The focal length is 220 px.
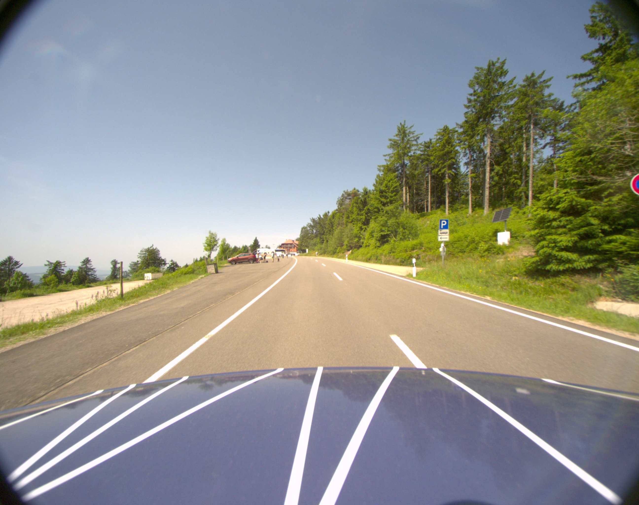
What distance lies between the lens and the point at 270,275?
646 inches

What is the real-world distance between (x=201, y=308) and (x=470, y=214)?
170ft

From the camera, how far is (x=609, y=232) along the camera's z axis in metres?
6.73

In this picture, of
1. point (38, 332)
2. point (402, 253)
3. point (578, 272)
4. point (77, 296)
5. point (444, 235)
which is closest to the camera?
point (38, 332)

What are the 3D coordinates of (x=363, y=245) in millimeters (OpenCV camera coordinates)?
(8171, -1731, 42490)

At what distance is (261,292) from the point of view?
956 cm

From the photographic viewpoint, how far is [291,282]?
40.7ft

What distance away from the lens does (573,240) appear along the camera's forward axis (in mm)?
6976

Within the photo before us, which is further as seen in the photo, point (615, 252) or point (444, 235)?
point (444, 235)

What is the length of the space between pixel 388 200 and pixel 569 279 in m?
37.8

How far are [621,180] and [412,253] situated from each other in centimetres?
1808

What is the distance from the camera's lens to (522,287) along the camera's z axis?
27.6 feet

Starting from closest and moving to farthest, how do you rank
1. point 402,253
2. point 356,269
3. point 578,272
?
point 578,272 < point 356,269 < point 402,253

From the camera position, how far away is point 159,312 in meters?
7.11

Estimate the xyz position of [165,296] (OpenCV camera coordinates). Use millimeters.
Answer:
(-7111, 1915, 10282)

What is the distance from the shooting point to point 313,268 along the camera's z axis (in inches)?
865

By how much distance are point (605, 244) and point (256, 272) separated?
19.2 meters

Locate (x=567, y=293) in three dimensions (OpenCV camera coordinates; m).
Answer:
(7.62, 1.18, 6.93)

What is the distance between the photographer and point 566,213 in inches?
289

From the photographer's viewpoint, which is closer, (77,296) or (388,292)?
(388,292)

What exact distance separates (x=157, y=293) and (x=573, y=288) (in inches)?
662

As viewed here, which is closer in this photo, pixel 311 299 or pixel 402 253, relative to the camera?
pixel 311 299

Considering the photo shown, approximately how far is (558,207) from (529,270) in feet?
7.81
